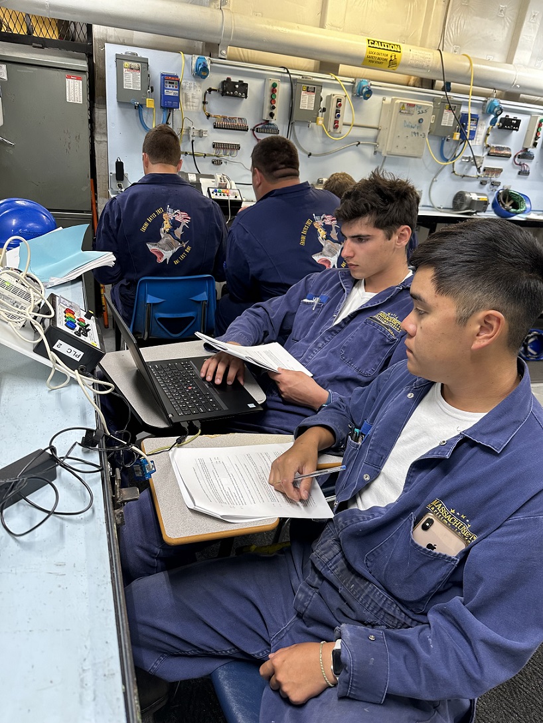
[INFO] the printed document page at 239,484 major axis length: 0.9 feet
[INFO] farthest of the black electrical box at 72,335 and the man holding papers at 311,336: the man holding papers
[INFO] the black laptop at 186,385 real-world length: 1.2 feet
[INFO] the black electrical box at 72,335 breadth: 0.5 feet
